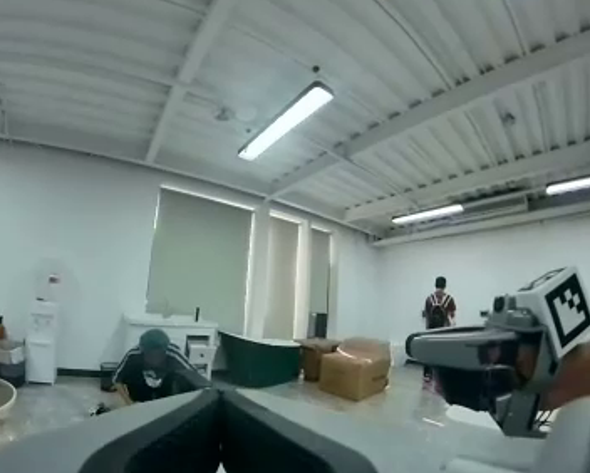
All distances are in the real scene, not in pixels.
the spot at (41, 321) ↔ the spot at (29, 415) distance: 1.00 metres
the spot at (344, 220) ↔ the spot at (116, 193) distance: 4.00 metres
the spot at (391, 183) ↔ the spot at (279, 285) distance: 2.41 metres
